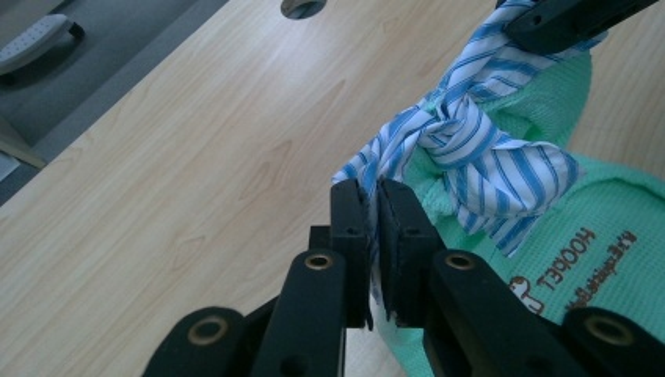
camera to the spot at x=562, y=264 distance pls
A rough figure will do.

190 millimeters

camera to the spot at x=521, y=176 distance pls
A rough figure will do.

105 millimeters

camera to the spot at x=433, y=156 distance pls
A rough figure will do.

106 millimeters

